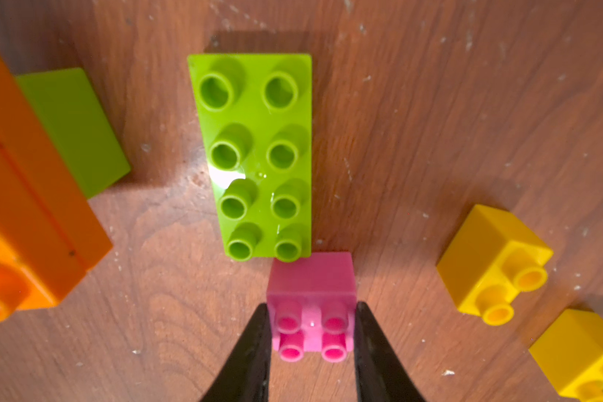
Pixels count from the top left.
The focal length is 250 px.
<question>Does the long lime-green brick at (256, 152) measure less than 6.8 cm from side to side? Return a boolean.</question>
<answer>true</answer>
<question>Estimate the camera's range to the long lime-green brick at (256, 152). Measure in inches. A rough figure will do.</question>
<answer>3</answer>
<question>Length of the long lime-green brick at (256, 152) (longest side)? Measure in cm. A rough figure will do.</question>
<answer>6</answer>
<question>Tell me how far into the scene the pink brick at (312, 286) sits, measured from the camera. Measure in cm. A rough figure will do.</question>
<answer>9</answer>
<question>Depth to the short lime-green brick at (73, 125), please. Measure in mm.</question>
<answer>68</answer>
